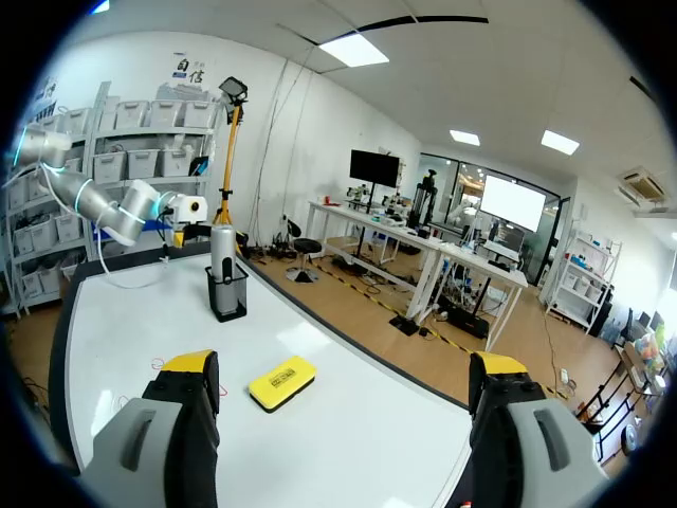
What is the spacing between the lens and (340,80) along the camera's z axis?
2.55m

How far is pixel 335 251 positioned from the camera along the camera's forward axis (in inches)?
113.09

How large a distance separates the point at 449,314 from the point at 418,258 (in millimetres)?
1869

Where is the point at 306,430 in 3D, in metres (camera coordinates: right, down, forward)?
(-0.052, 0.237, 0.239)

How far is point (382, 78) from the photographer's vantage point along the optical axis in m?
2.27

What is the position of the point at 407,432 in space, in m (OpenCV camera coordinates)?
(0.096, 0.262, 0.253)

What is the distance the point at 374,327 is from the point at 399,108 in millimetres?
3658

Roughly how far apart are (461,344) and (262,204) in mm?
2721

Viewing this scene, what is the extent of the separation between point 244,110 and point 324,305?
2.30 meters

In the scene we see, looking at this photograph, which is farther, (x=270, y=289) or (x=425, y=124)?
(x=425, y=124)

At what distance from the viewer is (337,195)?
143.70 inches

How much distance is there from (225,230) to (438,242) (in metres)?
1.78

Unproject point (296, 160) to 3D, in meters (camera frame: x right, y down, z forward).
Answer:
(-0.643, -1.340, 2.774)

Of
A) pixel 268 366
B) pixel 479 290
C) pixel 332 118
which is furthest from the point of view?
pixel 332 118

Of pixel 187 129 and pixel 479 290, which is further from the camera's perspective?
pixel 479 290

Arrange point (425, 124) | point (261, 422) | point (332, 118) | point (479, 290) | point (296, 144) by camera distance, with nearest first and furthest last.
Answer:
point (261, 422)
point (479, 290)
point (296, 144)
point (332, 118)
point (425, 124)

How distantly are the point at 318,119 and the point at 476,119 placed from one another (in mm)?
2492

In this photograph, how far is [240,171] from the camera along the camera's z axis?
7.365 feet

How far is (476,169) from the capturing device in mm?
4662

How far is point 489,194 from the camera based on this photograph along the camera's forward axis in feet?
5.45

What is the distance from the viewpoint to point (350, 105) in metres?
3.04

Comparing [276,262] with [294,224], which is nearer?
[294,224]

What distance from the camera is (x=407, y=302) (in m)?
2.30
